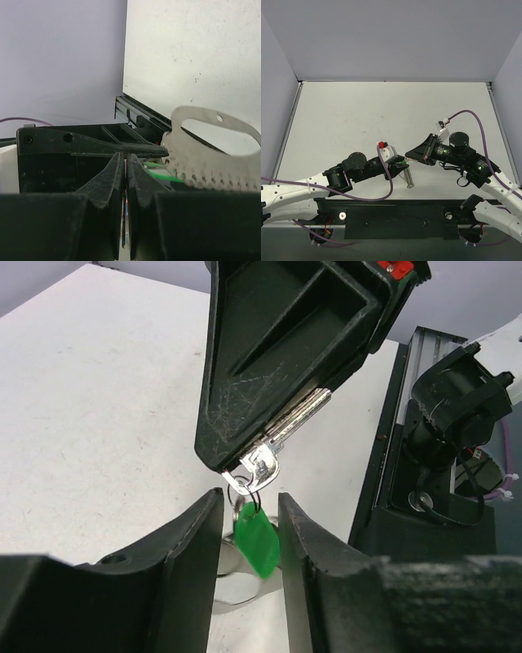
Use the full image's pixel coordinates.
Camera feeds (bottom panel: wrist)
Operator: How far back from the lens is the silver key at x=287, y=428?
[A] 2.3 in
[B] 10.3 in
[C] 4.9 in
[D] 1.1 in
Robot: [C]
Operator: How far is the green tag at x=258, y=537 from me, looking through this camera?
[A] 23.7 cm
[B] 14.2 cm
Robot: [B]
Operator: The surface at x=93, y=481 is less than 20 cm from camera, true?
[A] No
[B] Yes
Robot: [A]
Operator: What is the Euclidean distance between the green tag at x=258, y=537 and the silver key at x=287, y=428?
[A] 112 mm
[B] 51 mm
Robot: [B]
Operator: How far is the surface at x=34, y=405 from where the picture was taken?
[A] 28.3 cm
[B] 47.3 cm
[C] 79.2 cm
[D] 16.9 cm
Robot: [B]
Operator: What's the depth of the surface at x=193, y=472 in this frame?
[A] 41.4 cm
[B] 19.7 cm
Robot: [A]
